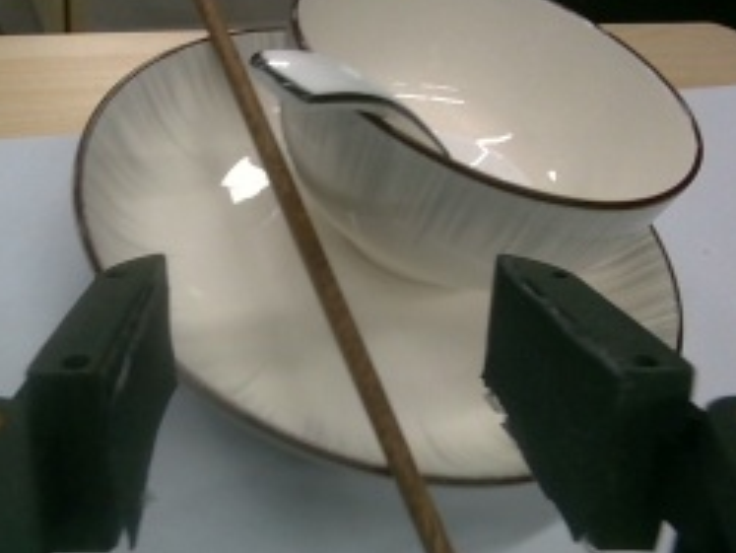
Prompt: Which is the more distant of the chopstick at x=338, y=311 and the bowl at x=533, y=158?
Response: The bowl

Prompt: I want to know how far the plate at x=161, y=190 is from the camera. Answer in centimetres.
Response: 19cm

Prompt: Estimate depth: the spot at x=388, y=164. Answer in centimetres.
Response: 15cm

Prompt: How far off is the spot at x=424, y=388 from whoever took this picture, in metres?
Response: 0.18m

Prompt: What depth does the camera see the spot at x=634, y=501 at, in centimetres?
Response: 8cm

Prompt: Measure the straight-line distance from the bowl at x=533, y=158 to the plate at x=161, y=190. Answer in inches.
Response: 5in

